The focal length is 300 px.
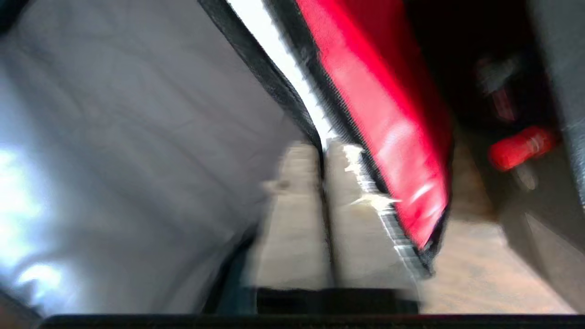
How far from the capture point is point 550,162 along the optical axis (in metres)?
0.157

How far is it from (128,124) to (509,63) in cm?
30.3

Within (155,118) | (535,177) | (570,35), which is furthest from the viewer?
(155,118)

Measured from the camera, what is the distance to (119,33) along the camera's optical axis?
24.6 cm

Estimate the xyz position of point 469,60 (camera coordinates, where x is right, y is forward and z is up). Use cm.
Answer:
(11.0, 18.2, 6.6)

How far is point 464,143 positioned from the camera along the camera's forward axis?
28.1cm

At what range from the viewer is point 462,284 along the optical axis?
0.362 m

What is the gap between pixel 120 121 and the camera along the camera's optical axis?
285 millimetres

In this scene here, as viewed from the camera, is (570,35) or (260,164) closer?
(570,35)

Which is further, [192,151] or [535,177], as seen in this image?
[192,151]

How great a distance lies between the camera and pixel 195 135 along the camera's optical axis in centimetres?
28.6

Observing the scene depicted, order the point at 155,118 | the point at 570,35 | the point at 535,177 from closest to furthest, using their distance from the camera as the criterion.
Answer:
1. the point at 570,35
2. the point at 535,177
3. the point at 155,118

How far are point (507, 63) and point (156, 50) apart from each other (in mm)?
243

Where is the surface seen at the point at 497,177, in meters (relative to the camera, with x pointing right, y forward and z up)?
(0.173, 0.247, -0.010)

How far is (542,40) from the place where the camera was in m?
0.122

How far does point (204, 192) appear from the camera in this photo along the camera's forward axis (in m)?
0.295

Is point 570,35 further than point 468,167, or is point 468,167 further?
point 468,167

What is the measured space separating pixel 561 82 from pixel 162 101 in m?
0.277

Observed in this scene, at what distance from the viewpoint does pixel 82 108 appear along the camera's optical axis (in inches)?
10.88

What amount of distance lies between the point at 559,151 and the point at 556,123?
18 mm

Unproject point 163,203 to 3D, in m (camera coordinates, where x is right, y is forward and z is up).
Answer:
(-0.130, 0.296, -0.038)

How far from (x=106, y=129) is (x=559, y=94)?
340 millimetres

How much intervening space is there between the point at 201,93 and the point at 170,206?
0.120 m
